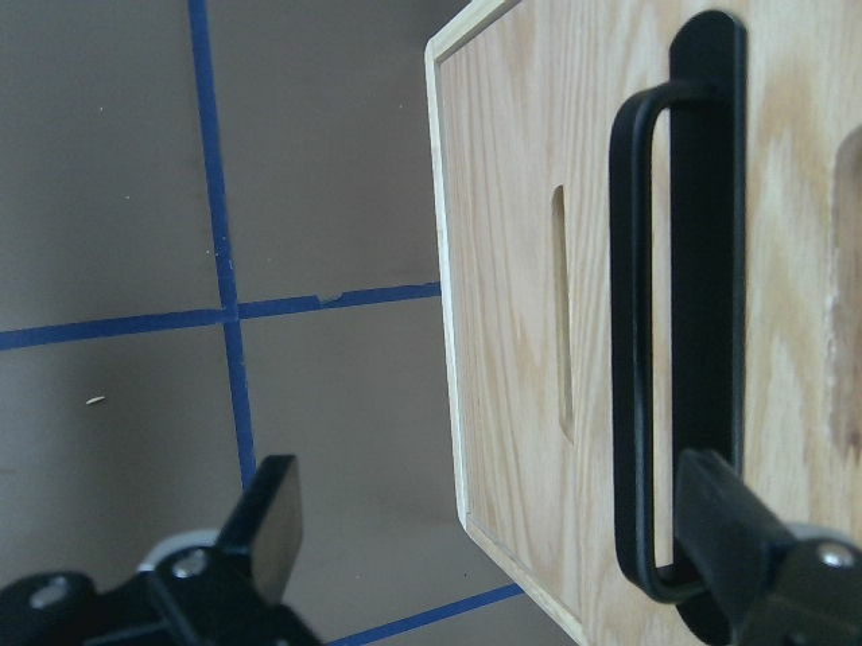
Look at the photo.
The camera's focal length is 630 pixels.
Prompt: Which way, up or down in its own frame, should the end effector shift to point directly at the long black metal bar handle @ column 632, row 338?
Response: up

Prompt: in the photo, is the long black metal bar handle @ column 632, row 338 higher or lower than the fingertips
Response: higher

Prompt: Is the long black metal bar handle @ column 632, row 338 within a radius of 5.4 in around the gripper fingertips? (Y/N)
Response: Y

